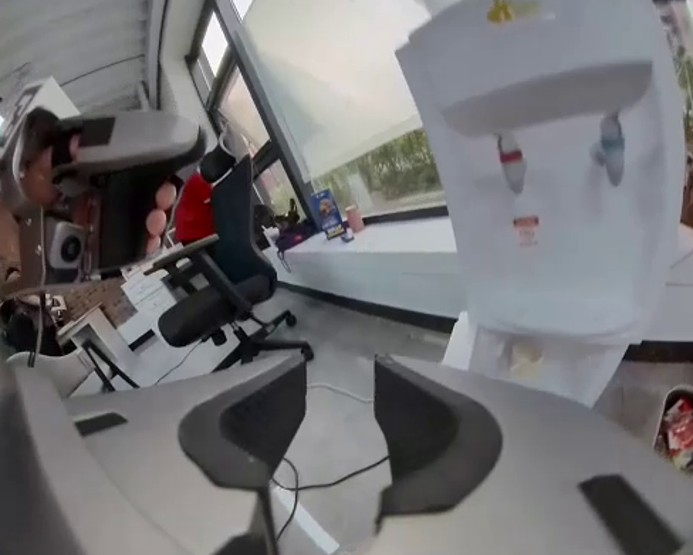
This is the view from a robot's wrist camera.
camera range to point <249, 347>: 105.4 cm.
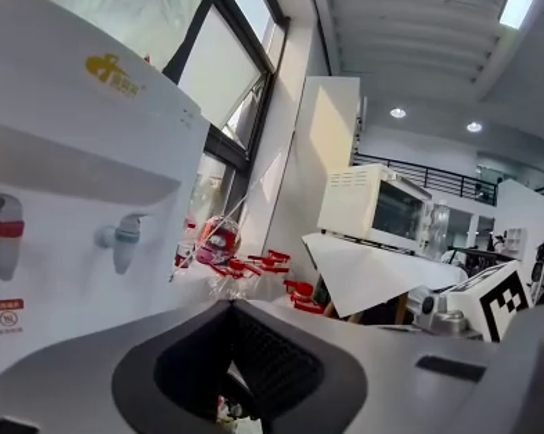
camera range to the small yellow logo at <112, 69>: 11.9 cm.
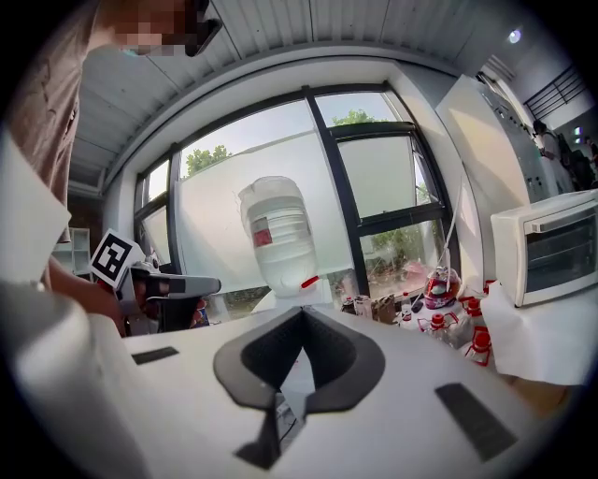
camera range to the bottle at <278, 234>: 49.3 cm.
